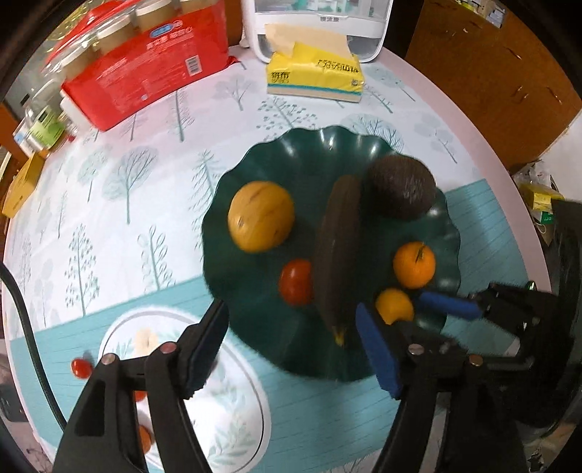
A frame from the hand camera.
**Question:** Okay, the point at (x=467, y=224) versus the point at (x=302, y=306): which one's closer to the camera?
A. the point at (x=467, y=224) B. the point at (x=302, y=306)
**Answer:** B.

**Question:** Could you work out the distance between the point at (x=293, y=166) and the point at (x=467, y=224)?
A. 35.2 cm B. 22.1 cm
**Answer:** B.

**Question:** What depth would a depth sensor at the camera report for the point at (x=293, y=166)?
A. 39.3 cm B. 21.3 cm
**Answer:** B.

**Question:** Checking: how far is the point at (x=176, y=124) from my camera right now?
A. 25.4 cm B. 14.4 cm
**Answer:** A.

